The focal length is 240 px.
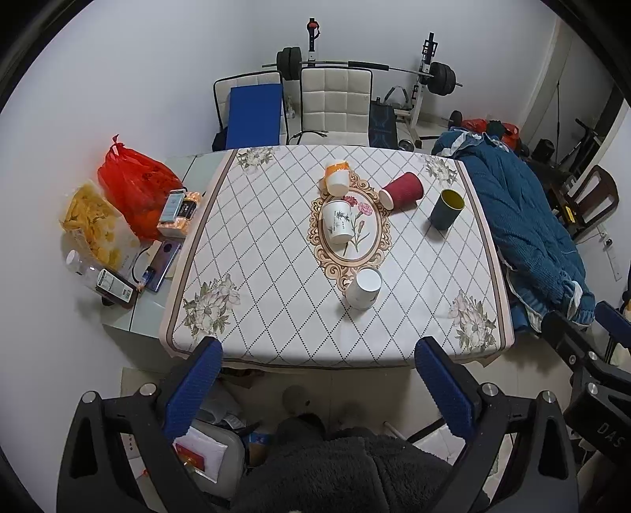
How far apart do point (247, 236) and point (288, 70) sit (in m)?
1.785

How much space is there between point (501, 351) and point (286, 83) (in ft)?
8.305

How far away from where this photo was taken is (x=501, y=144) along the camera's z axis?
1.563 m

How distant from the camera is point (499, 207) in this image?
1159 mm

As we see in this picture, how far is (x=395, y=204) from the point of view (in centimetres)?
62.7

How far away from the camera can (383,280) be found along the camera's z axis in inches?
22.52

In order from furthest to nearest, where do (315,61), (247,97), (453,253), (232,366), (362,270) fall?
1. (315,61)
2. (247,97)
3. (453,253)
4. (232,366)
5. (362,270)

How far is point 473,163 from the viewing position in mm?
1401

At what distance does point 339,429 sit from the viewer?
1.022m

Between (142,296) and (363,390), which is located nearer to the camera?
(142,296)

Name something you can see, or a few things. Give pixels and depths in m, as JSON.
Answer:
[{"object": "patterned table", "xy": [276, 276], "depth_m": 0.582}, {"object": "white printed cup", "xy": [337, 221], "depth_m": 0.576}, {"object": "red cup", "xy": [402, 190], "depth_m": 0.614}, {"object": "orange-and-white cup", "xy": [337, 178], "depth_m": 0.637}, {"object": "dark teal cup", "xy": [447, 209], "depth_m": 0.557}, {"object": "red plastic bag", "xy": [134, 186], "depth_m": 0.537}]

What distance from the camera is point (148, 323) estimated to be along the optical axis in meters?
0.529

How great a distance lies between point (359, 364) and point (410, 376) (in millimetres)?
850

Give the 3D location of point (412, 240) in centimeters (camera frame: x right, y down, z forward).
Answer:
(25.8, -7.6, 62.2)

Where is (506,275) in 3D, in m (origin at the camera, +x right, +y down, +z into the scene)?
(1.125, 0.044, 1.116)

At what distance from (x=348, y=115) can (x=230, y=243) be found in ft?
3.763

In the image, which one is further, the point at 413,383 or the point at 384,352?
the point at 413,383

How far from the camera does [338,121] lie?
1294 millimetres
